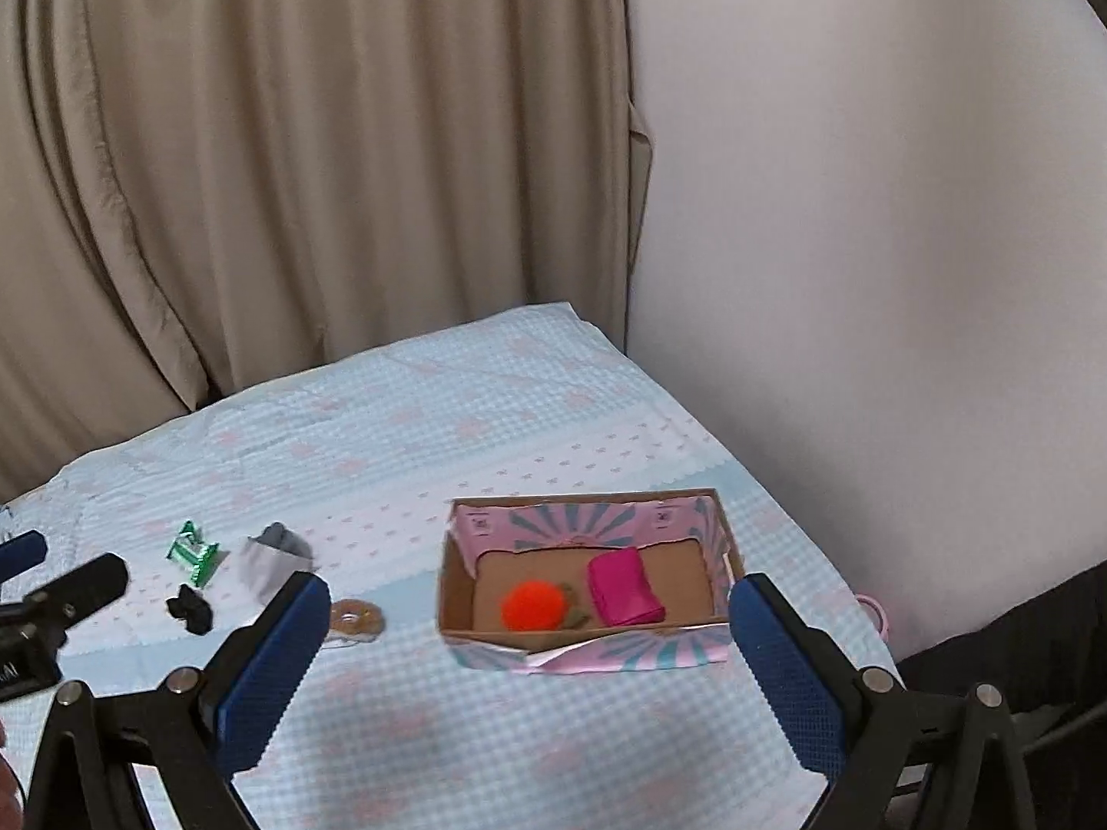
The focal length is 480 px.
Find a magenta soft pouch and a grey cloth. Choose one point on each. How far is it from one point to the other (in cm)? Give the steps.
Magenta soft pouch: pixel (622, 587), depth ≈ 53.5 cm
Grey cloth: pixel (273, 560), depth ≈ 57.4 cm
Offset across the image ≈ 46.2 cm
Depth offset = 57.4 − 53.5 = 3.9 cm
Straight-line distance = √(offset across the image² + depth offset²) = √(46.2² + 3.9²) = 46.4 cm
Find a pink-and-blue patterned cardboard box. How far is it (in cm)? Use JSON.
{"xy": [588, 516], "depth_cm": 58.2}
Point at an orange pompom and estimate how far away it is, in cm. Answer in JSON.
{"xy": [535, 606], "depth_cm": 51.8}
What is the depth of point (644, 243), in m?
1.021
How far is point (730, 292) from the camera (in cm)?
81.0
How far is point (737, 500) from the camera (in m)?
0.678
